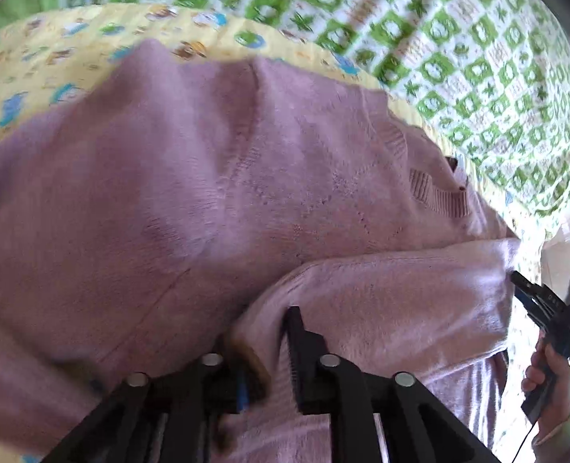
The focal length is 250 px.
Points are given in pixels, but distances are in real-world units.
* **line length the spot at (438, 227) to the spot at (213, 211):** 18.7 cm
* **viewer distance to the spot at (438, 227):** 19.0 cm
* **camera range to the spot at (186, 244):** 10.5 cm
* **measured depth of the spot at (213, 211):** 11.5 cm
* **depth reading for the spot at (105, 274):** 8.6 cm
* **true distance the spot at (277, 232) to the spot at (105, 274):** 8.6 cm
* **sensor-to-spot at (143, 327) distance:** 8.7 cm
